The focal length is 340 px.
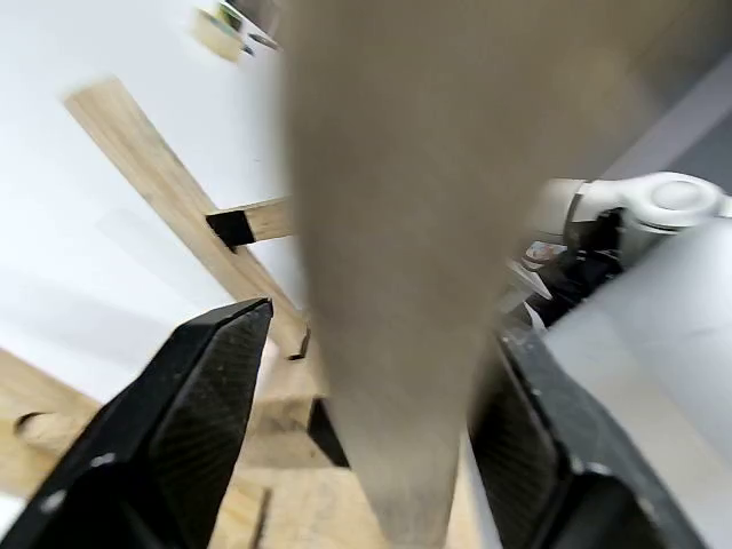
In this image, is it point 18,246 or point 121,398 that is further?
point 18,246

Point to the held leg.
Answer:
(389, 229)

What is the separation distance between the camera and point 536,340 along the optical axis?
0.069m

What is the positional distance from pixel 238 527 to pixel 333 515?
65 millimetres

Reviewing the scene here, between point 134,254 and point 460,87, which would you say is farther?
point 134,254

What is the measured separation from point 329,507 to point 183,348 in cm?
23.3

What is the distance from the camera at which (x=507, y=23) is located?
5.1cm

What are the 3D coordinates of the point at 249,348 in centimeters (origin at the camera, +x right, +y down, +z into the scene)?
(-2.9, 1.4, 8.6)

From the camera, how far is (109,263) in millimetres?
283

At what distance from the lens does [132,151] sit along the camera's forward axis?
20.8cm

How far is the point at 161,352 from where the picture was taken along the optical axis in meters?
0.065

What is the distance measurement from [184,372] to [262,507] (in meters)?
0.217

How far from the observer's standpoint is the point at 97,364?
0.754 ft

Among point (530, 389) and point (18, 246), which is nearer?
point (530, 389)

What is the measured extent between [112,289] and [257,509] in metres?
0.196

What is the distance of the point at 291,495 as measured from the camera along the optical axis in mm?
245

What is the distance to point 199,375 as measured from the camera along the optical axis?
6.3 centimetres

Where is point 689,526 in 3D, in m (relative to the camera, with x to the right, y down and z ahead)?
(0.048, 0.035, 0.051)
